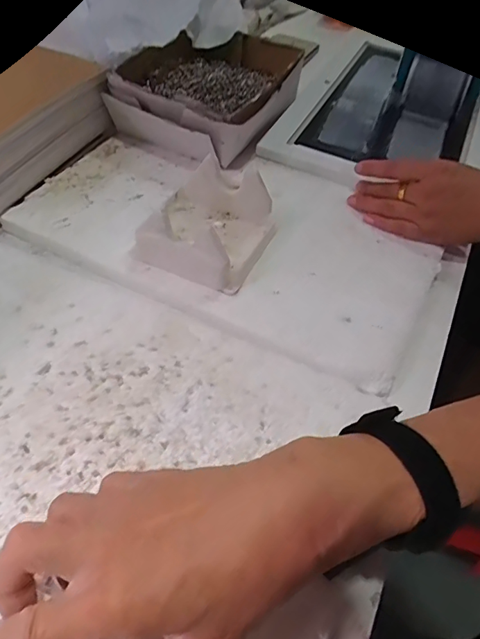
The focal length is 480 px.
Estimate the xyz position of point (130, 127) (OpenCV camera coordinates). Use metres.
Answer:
(-0.129, -0.226, 0.568)

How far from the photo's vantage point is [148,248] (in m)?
0.433

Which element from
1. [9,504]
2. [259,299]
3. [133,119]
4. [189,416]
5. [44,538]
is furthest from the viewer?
[133,119]

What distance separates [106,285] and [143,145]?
0.236m

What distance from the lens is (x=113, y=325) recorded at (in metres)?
0.395

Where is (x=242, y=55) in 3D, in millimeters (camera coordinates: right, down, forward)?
(3, -367, 674)

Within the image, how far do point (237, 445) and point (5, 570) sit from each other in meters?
0.156

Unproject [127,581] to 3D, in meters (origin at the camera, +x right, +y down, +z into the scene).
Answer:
(-0.048, 0.111, 0.206)

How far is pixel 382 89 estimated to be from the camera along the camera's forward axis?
2.438ft

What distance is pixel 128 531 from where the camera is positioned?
220 millimetres

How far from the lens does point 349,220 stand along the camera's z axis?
0.511 m

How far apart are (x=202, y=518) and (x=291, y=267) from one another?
289 mm

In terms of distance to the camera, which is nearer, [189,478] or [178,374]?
[189,478]

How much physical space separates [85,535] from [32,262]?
293 mm

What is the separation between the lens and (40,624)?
8.39 inches

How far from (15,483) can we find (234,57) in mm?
615

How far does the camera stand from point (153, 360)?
0.376 metres

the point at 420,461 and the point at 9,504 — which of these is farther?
the point at 9,504

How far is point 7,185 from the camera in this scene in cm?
47.2

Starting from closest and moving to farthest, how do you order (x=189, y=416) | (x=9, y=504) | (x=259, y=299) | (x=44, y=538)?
(x=44, y=538)
(x=9, y=504)
(x=189, y=416)
(x=259, y=299)

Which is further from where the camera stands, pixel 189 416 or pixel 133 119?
pixel 133 119

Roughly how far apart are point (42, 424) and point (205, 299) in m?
0.166

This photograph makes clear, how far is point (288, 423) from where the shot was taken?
0.353 meters
